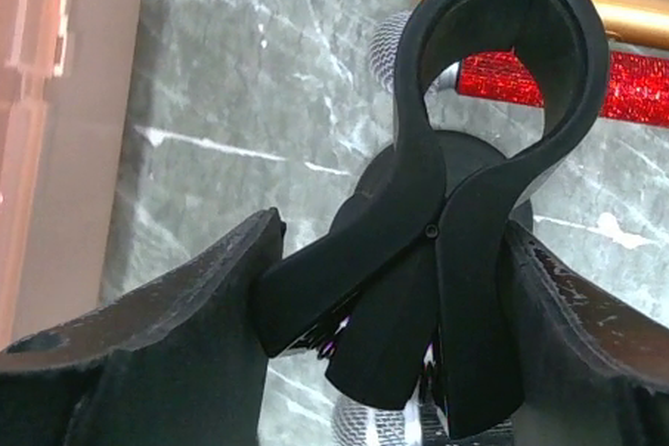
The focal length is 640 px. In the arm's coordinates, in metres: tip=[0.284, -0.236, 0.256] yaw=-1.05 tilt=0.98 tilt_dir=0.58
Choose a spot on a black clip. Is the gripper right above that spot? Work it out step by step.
Black clip: pixel (383, 293)
Going straight down, the gripper lands at: (393, 230)
Error right in the picture: about 0.002 m
Error up in the picture: about -0.011 m
Picture right, in the arm's axes = (cos(yaw), sin(yaw)) = (cos(-1.05), sin(-1.05)) = (0.498, -0.867)
Picture up, in the arm's axes = (-sin(yaw), cos(yaw)) = (0.867, 0.498)
Move = error right * picture right + error up * picture up = 0.002 * (0.498, -0.867) + (-0.011) * (0.867, 0.498) = (-0.009, -0.007) m
Target = tip + move = (0.284, -0.236) + (-0.009, -0.007) = (0.275, -0.243) m
Distance to move = sqrt((-0.009)^2 + (-0.007)^2) = 0.011 m
Lined up (within 0.02 m)? 0.011 < 0.02, so yes
